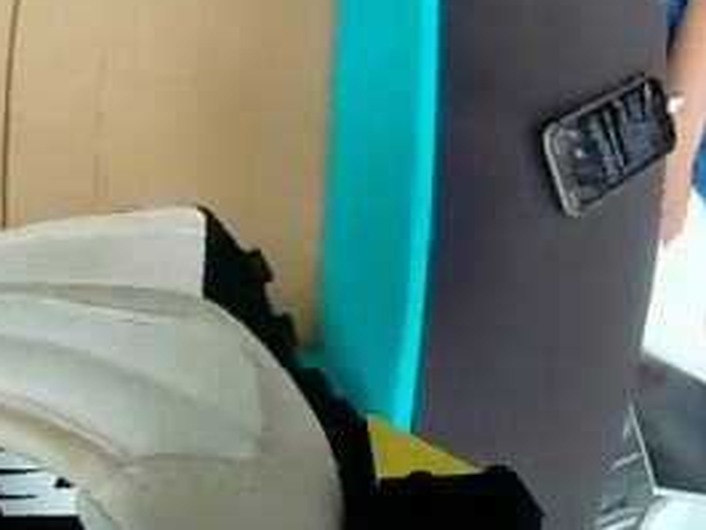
Query: What's the distance to point (571,121) from the camera position?
Result: 40.0 centimeters.
Query: how about point (57,177), is it farther than 10 centimeters from the camera
Return a boolean.
Result: True
Query: Nearer to camera: point (699,504), or point (81,161)?
Result: Point (81,161).
